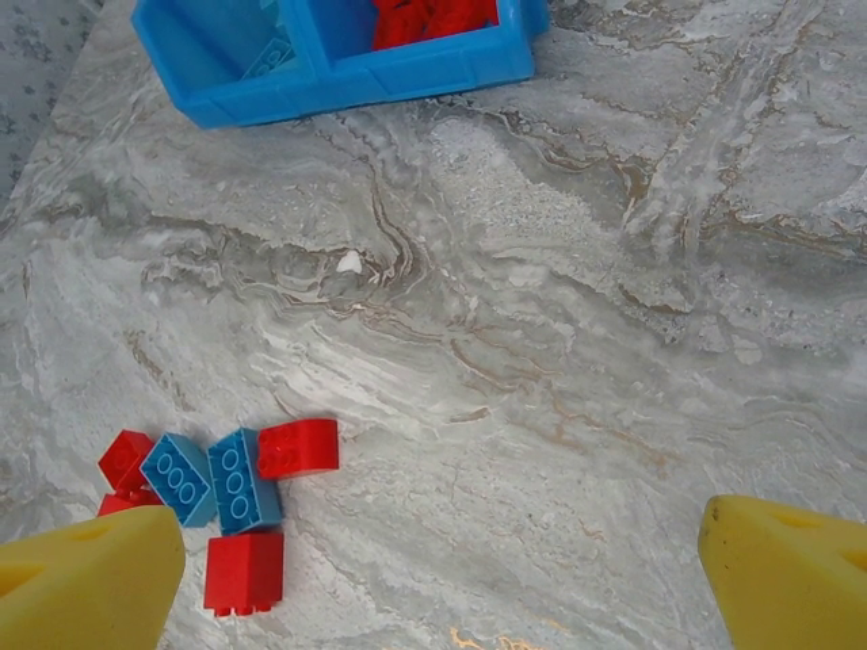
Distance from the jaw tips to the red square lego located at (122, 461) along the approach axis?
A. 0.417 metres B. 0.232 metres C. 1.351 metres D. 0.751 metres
B
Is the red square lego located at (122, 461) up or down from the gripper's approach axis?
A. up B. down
B
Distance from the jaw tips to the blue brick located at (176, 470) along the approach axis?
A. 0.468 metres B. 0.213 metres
B
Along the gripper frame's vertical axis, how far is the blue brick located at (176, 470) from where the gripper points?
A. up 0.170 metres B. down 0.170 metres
B
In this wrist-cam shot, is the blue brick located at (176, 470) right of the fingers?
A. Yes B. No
B
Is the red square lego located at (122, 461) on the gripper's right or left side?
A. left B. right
A
